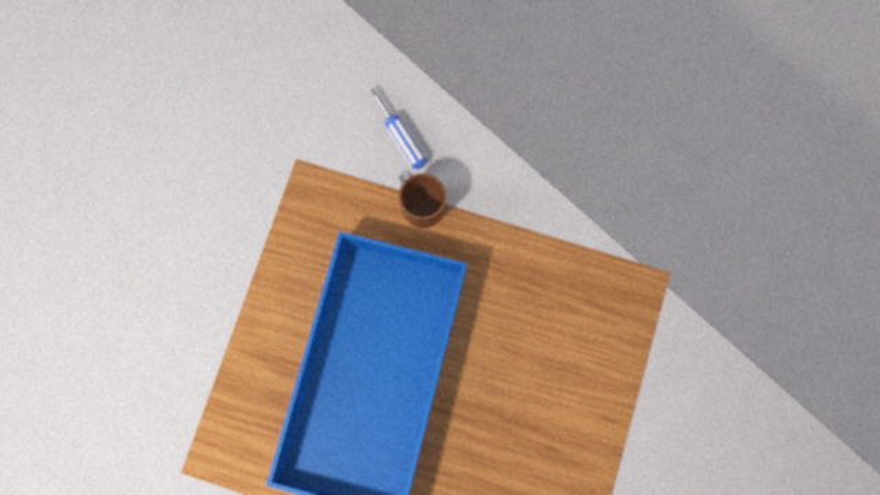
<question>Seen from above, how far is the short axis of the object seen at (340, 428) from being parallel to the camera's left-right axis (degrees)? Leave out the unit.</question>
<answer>17</answer>
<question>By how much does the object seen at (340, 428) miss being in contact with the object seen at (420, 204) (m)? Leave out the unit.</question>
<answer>0.034</answer>
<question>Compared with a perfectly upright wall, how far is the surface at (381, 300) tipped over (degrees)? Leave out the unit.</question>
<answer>90</answer>
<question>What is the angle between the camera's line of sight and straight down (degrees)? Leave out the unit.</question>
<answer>12</answer>
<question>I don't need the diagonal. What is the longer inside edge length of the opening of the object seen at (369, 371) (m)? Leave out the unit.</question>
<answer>0.261</answer>
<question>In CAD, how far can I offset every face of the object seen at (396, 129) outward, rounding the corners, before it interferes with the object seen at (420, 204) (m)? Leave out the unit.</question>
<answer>0.018</answer>
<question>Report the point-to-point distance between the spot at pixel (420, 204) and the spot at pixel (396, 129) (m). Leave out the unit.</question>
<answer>0.088</answer>
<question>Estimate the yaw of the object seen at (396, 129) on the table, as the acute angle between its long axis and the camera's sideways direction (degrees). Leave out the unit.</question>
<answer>58</answer>
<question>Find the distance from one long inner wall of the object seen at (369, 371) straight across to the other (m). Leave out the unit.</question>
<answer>0.131</answer>
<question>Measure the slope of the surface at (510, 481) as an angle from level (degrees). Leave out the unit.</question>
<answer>0</answer>
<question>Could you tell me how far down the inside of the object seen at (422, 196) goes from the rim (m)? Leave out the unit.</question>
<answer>0.044</answer>
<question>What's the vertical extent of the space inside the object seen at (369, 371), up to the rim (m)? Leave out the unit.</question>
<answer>0.044</answer>
